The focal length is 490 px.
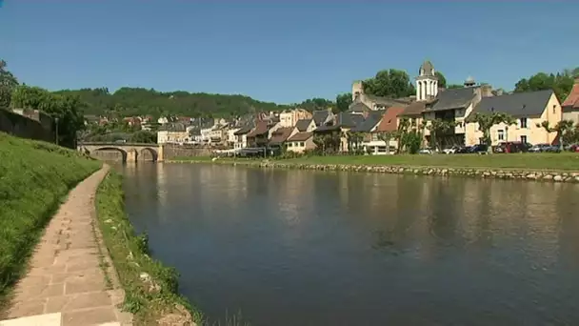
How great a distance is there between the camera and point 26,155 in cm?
2617

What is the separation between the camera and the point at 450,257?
14.7 meters

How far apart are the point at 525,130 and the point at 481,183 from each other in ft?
81.2

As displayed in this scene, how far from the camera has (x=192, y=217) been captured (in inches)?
927

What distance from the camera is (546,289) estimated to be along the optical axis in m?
11.6

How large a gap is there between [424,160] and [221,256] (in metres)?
44.5

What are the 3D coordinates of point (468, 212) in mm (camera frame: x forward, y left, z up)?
(23688, -8588, -2359)

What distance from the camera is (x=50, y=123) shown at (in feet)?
219

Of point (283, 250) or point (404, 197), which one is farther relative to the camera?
point (404, 197)

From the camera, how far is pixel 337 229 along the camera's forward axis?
19.8 meters

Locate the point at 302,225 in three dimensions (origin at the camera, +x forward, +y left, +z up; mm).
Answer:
(20844, -544, -2640)

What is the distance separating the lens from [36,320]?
674 centimetres

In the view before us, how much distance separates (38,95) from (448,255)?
72.7m

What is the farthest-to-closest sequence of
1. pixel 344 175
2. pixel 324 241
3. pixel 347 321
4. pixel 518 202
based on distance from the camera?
pixel 344 175 > pixel 518 202 > pixel 324 241 > pixel 347 321

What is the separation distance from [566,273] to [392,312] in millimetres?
5759

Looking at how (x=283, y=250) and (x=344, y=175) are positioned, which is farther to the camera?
(x=344, y=175)

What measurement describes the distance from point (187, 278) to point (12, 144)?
23.4 meters

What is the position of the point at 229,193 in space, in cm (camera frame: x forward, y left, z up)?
(3556, 437, -223)

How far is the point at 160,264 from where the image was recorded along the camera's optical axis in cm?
1137

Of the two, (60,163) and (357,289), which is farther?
(60,163)

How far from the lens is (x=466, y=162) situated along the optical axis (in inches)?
1996

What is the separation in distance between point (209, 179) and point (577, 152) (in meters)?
36.0

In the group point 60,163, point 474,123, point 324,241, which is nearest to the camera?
point 324,241
